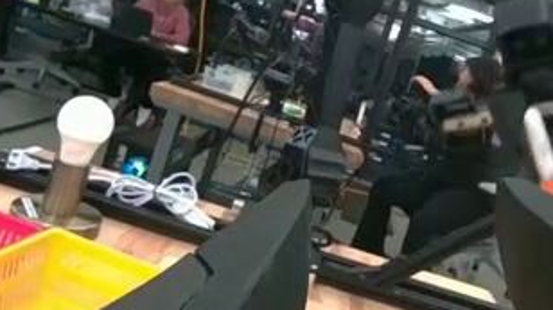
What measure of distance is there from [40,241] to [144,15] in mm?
3535

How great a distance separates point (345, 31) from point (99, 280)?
0.407 meters

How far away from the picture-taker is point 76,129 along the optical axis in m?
0.672

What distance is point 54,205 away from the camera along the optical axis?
693mm

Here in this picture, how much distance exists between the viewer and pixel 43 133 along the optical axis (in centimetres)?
399.6

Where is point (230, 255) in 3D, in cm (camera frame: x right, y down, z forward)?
(-0.5, 1.3, 7.6)

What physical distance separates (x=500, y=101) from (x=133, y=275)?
0.344 metres

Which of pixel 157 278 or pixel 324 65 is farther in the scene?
pixel 324 65

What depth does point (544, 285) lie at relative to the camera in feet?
0.274

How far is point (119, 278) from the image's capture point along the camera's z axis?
0.539m

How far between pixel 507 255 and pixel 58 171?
65.1 centimetres

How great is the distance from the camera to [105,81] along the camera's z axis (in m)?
4.245

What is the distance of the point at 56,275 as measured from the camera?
0.549m

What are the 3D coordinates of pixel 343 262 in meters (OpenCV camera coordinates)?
(0.094, 0.146, 0.805)

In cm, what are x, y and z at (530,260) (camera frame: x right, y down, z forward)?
(4.0, 1.7, 8.8)

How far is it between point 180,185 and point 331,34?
309mm

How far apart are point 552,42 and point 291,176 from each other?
396 millimetres

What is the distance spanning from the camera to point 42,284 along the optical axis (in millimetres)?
547

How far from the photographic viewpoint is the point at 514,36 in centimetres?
42.5

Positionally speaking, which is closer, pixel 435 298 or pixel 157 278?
pixel 157 278
